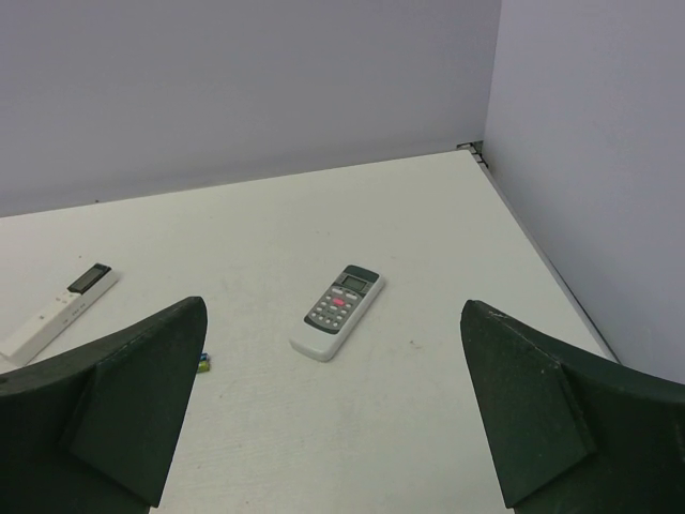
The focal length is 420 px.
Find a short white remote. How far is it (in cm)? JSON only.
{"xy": [326, 326], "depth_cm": 45.7}
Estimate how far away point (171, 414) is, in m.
0.12
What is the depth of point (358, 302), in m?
0.48
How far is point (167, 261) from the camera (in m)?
0.59
